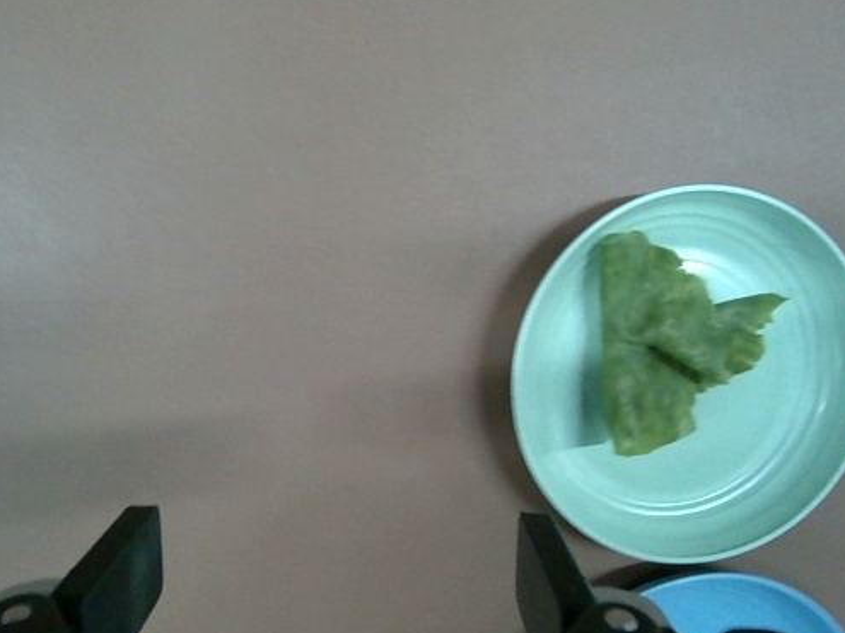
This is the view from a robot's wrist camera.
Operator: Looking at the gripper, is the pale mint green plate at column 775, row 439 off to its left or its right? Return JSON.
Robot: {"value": "right"}
